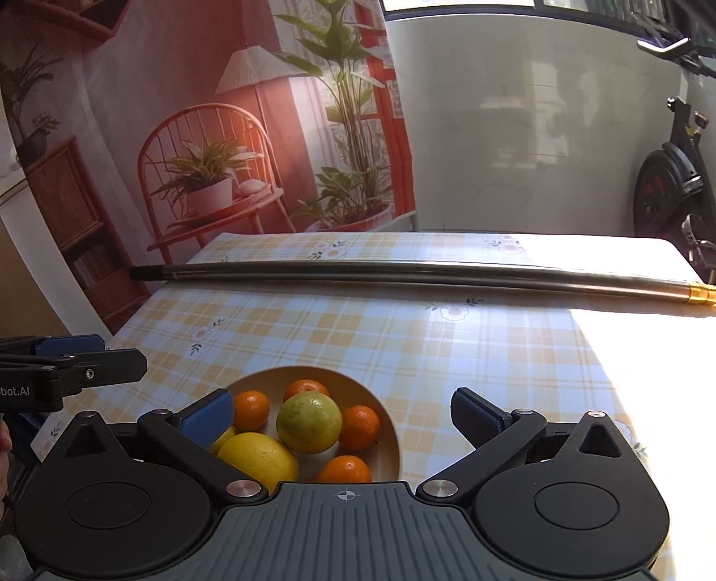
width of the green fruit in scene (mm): 48
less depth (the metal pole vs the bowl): bowl
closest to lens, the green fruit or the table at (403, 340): green fruit
